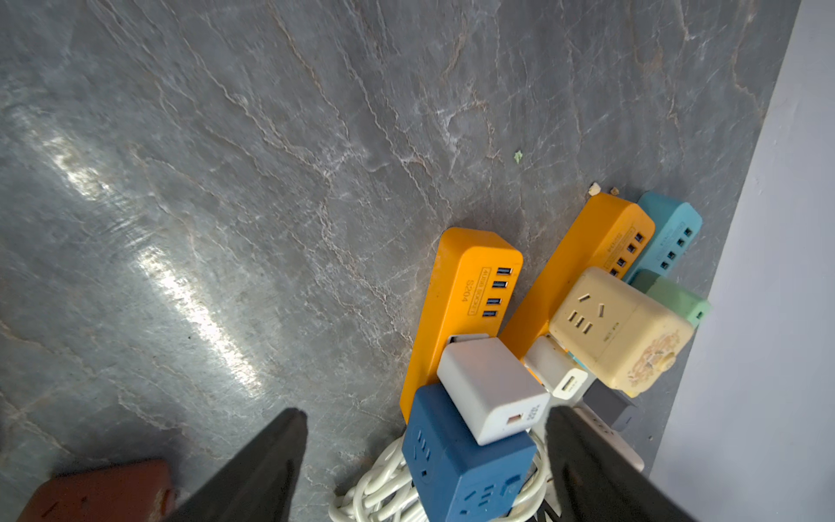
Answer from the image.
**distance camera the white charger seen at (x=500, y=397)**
It's roughly 16.2 cm from the lens.

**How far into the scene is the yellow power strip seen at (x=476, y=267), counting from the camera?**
18.2 cm or so.

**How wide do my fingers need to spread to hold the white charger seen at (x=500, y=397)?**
Approximately 4.9 cm.

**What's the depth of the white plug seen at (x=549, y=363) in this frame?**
I'd estimate 21.7 cm.

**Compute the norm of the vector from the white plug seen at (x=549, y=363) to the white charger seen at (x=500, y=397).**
About 7.6 cm.

